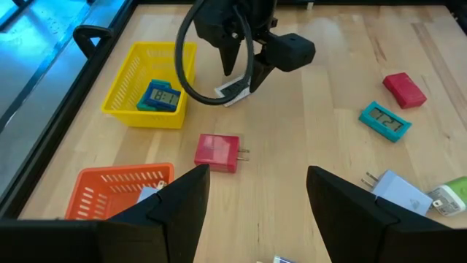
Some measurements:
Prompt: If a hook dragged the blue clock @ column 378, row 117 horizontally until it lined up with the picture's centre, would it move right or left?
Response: Left

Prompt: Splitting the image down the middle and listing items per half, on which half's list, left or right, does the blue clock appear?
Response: Right

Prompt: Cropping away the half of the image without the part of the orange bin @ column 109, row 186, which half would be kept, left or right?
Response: Left

